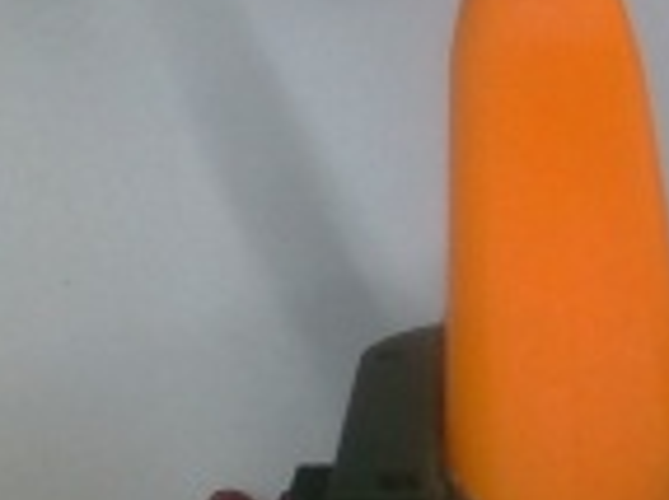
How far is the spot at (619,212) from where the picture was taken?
9 centimetres

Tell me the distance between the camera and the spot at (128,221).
20 centimetres

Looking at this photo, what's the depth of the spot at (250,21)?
24 centimetres

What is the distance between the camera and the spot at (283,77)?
23 centimetres

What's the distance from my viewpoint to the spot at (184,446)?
17 centimetres

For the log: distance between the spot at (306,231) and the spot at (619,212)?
11 centimetres

